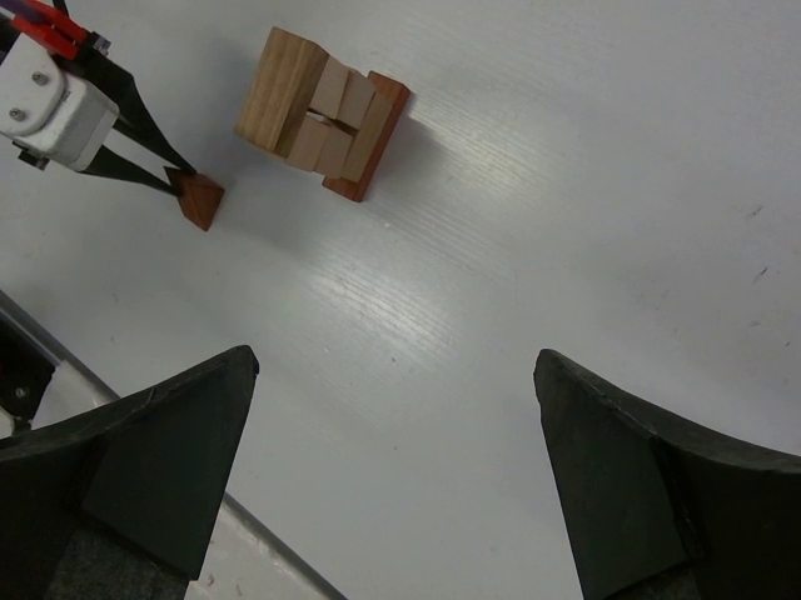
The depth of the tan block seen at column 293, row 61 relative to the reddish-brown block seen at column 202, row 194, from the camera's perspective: closer.
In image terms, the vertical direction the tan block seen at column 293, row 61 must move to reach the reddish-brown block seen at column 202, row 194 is down.
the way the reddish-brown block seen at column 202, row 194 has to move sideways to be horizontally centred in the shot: right.
